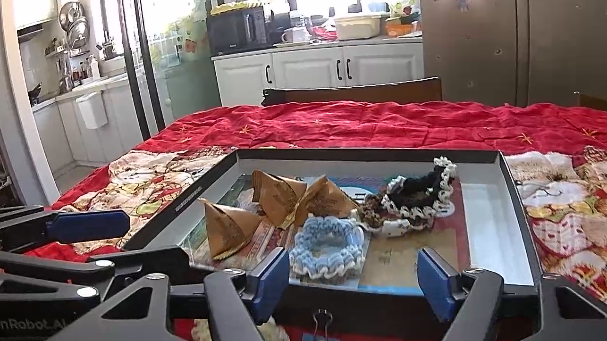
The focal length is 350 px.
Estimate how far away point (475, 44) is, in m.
1.310
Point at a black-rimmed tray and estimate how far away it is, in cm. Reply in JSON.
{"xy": [509, 186], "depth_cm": 30.6}
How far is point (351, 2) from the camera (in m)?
2.160
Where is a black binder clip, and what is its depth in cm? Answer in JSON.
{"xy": [322, 320], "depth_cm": 20.8}
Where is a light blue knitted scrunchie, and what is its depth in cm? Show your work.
Position in the image: (329, 250)
Opposite edges: (292, 248), (362, 246)
Size in pixels = √((362 - 292)² + (248 - 246)²) = 70 px
Actual size ≈ 5.6 cm
Depth = focal length × actual size / size in pixels = 350 × 5.6 / 70 = 28.0 cm
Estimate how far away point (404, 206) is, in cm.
29.9
